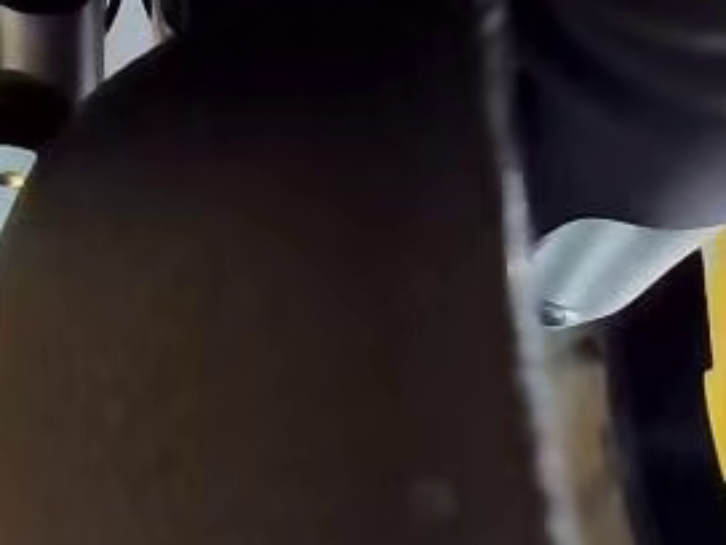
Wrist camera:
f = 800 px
The distance between the lens and the point at (513,204) is 6.4 cm.
Looking through the camera, the point at (452,370) is about 5.9 cm away.
By my estimate, the point at (535,468) is 5.7 cm from the camera.
